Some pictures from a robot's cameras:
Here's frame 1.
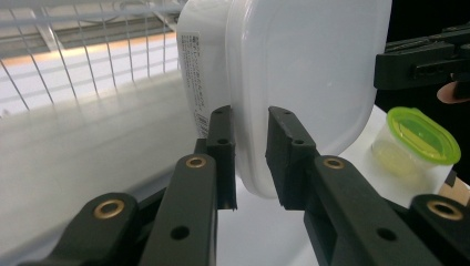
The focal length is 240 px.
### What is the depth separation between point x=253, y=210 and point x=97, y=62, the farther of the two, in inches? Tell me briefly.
3.4in behind.

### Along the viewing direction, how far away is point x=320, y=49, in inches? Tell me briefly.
Somewhere near 5.6in.

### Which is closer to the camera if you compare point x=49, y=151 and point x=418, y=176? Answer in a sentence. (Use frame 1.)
Point x=49, y=151 is closest.

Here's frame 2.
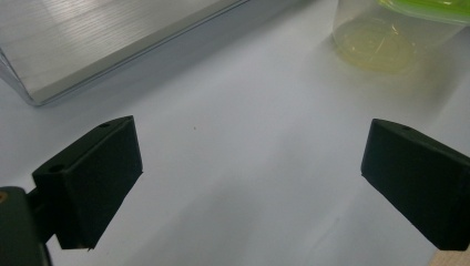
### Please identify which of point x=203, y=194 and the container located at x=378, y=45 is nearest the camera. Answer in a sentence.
That would be point x=203, y=194.

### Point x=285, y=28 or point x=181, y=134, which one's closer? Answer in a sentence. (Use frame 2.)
The closer one is point x=181, y=134.

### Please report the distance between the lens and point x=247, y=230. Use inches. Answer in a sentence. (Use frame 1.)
Its depth is about 10.1in.

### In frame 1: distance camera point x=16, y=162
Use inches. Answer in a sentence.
Point x=16, y=162 sits about 9.2in away.

